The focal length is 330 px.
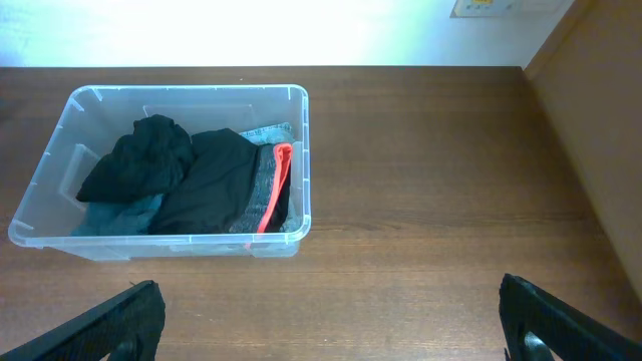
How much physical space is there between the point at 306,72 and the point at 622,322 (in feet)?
2.45

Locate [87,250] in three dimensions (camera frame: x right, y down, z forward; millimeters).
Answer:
(-319, 98, 447)

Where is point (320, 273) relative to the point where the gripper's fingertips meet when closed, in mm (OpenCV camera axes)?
(4, 118, 436)

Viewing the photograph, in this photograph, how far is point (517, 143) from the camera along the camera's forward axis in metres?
0.69

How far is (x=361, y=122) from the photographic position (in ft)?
2.29

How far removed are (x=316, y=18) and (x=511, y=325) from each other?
712 mm

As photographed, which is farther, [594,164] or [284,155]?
[594,164]

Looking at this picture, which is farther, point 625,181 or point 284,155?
point 625,181

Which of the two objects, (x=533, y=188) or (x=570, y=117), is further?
(x=570, y=117)

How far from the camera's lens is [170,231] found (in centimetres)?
47.8

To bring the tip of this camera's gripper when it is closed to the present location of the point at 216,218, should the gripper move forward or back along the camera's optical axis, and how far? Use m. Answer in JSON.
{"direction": "forward", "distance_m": 0.380}

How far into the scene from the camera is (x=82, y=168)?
1.712 ft

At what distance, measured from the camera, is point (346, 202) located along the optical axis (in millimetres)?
599

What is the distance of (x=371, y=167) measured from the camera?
0.64 m

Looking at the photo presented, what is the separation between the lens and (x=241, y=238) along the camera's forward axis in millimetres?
412

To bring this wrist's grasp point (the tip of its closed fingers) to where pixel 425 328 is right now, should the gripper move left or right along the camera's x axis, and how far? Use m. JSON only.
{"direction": "right", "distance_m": 0.164}

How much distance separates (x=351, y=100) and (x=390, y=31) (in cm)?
17.4

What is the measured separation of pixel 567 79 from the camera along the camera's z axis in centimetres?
70.3

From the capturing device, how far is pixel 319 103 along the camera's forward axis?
28.50 inches

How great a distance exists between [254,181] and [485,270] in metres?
0.41

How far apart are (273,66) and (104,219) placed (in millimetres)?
487

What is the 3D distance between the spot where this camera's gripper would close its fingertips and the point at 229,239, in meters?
0.34

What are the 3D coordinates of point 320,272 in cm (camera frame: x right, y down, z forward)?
(0.4, 15.2, 53.2)

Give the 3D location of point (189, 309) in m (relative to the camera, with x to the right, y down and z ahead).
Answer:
(-0.198, 0.199, 0.496)

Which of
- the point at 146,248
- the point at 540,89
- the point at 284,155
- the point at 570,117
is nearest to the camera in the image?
the point at 146,248

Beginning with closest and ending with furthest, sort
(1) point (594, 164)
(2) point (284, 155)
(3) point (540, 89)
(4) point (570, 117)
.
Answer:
1. (2) point (284, 155)
2. (1) point (594, 164)
3. (4) point (570, 117)
4. (3) point (540, 89)

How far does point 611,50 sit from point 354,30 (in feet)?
1.60
